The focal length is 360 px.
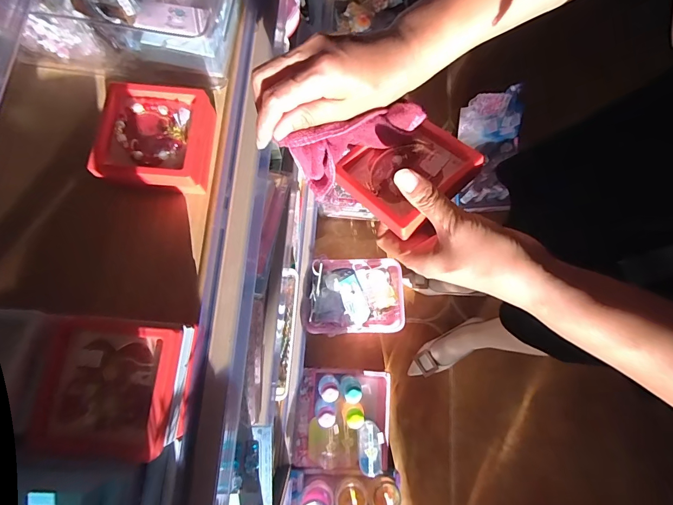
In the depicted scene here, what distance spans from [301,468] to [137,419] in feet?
2.527

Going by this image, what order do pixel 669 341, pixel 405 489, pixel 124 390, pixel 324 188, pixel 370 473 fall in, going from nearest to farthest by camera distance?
pixel 669 341 < pixel 124 390 < pixel 324 188 < pixel 370 473 < pixel 405 489

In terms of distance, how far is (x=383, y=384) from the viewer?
3.285 feet

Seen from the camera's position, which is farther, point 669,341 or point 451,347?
point 451,347

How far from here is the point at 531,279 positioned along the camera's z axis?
0.790 ft

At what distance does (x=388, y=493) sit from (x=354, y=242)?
26.14 inches

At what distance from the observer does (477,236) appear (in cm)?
24.6

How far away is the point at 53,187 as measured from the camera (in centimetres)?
35.6

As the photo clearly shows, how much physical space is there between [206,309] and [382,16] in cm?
121.9

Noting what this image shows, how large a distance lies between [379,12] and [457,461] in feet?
4.519

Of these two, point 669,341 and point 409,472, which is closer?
point 669,341

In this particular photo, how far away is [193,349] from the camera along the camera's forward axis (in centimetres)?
30.6

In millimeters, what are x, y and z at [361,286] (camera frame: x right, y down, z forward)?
(69, 95, 1010)

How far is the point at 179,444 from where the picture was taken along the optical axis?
0.947ft

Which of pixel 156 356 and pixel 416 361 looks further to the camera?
pixel 416 361

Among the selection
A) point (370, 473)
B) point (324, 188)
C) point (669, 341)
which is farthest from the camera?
point (370, 473)

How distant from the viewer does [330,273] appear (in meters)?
1.011

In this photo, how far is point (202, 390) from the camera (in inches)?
12.27

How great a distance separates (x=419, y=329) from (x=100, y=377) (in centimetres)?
89.4

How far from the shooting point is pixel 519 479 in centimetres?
95.6

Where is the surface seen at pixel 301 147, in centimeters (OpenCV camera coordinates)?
(-2.9, -8.8, 30.2)

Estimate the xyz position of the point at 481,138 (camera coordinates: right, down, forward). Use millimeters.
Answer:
(429, -334, 1066)

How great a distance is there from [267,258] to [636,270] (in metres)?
0.501
